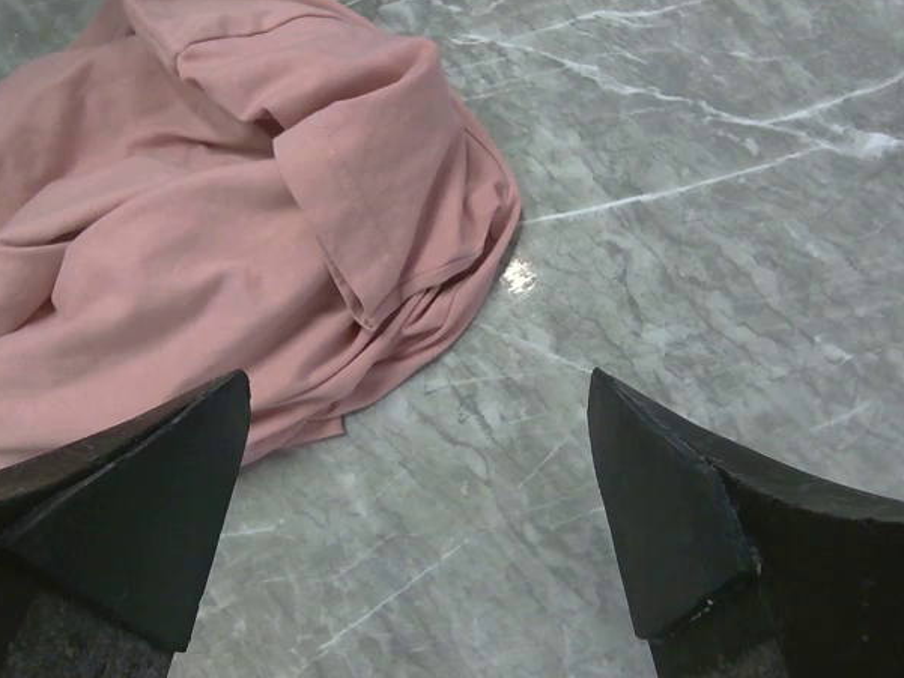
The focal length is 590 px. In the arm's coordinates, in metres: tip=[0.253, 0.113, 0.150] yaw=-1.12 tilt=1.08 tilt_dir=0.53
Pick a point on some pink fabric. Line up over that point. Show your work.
Pink fabric: at (248, 181)
Going straight down, the gripper lands at: (472, 410)
Error right in the picture: about -0.087 m
Error up in the picture: about 0.093 m
Picture right, in the arm's axes = (cos(yaw), sin(yaw)) = (cos(-1.12), sin(-1.12)) = (0.436, -0.900)
Picture up, in the arm's axes = (-sin(yaw), cos(yaw)) = (0.900, 0.436)
Move = error right * picture right + error up * picture up = -0.087 * (0.436, -0.900) + 0.093 * (0.900, 0.436) = (0.046, 0.119) m
New position = tip + move = (0.253, 0.113) + (0.046, 0.119) = (0.299, 0.232) m
Length of the move = sqrt(0.046^2 + 0.119^2) = 0.128 m
Lined up before moving (within 0.02 m)? 0.128 >= 0.02, so no
